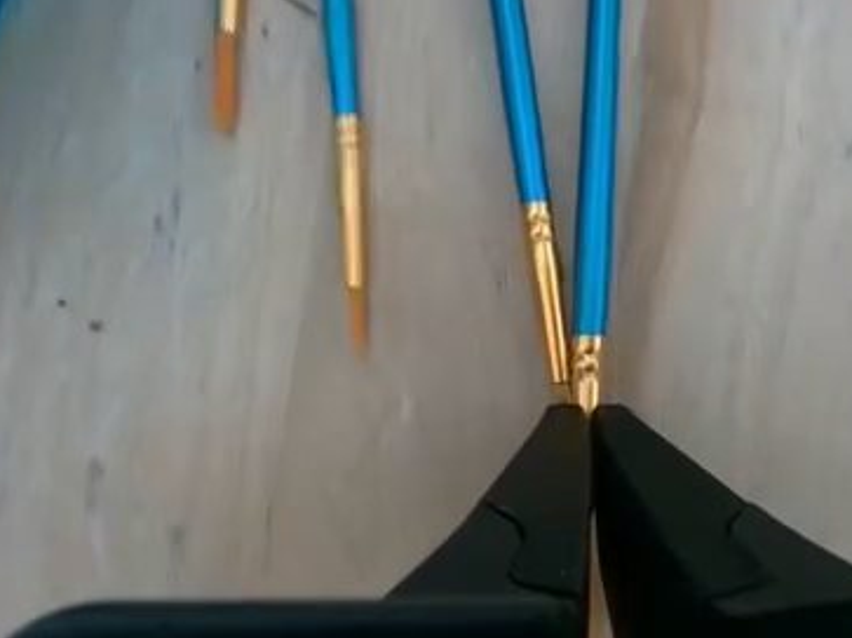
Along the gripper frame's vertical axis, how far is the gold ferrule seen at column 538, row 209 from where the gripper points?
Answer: up: 1.1 in
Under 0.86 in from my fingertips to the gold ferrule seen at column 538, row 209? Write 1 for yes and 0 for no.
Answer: 0
